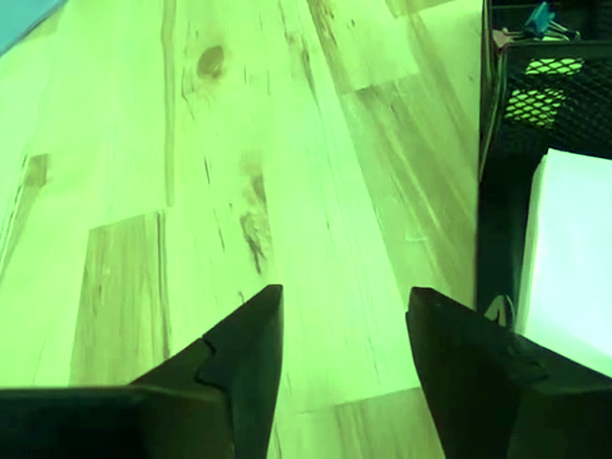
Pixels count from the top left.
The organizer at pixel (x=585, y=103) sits 10.3 centimeters from the gripper's fingertips.
